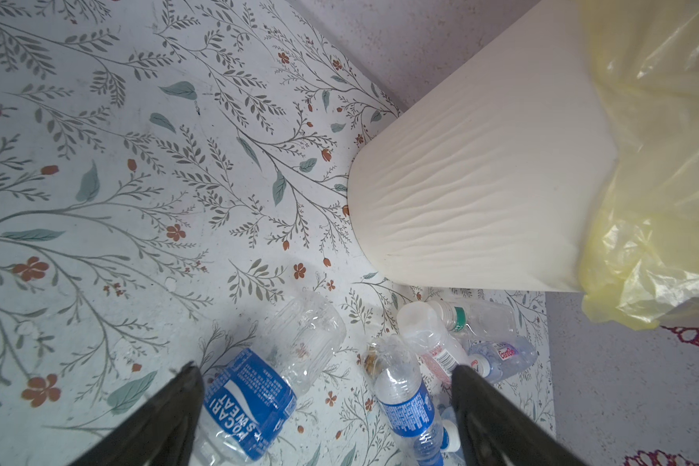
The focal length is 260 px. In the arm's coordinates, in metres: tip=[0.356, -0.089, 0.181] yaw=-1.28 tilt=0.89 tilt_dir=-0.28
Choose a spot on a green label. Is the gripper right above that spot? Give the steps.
Green label: at (460, 323)
Going straight down, the gripper lands at: (217, 334)
Error right in the image ≈ 0.329 m
Error up in the image ≈ -0.003 m
Image right, in the arm's axes = (cos(yaw), sin(yaw)) = (cos(-1.28), sin(-1.28)) = (0.287, -0.958)
Image up, in the arm's axes = (-sin(yaw), cos(yaw)) = (0.958, 0.287)
Move = error right × image right + error up × image up = 0.329 × (0.287, -0.958) + (-0.003) × (0.958, 0.287) = (0.092, -0.316) m
New position = tip + move = (0.356, -0.089) + (0.092, -0.316) = (0.448, -0.405) m
Length of the move = √(0.092² + (-0.316)²) = 0.329 m
Lined up (within 0.02 m)? 0.329 ≥ 0.02, so no
